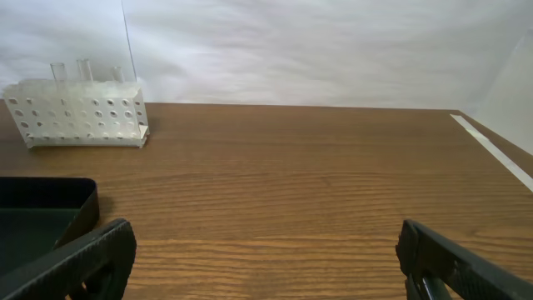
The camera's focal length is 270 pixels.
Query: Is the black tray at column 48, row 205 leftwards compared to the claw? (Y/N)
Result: Y
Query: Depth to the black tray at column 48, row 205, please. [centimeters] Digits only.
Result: 31.7
